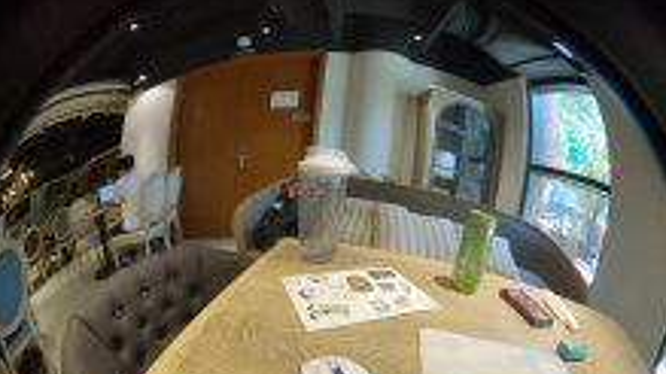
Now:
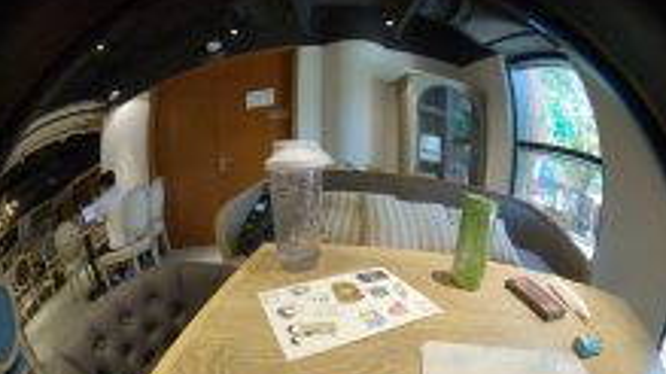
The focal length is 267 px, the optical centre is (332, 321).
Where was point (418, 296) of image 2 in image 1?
[420, 293]
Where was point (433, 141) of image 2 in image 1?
[448, 158]
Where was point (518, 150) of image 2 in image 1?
[530, 173]
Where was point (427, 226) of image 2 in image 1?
[434, 238]
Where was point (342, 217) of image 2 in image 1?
[354, 223]
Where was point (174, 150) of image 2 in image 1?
[196, 141]
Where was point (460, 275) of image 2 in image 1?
[459, 279]
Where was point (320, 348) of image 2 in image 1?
[335, 323]
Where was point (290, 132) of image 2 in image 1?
[311, 135]
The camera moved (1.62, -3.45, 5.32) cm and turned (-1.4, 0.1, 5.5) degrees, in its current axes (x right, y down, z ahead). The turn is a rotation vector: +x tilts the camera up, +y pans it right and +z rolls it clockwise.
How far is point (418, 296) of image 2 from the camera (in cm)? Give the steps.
In image 1: (420, 293)
Lens distortion: small
Corrected for the turn = (420, 293) rotated by (1.4, -0.1, -5.5) degrees = (416, 278)
Disparity in y = 278 - 296 = -18 px
Pixels from centre = 278 - 321 = -43 px
Depth = (focal length · move down - pixels from centre · move ahead) / disparity = (267 · (-3.45) - (-43) · 5.32) / (-18) = (-921.15 - (-228.76)) / (-18) = -692.39 / (-18) = 38.5 cm
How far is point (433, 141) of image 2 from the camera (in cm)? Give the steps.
In image 1: (448, 158)
Lens distortion: too large to triangulate
Estimated depth ≈ 196.0 cm
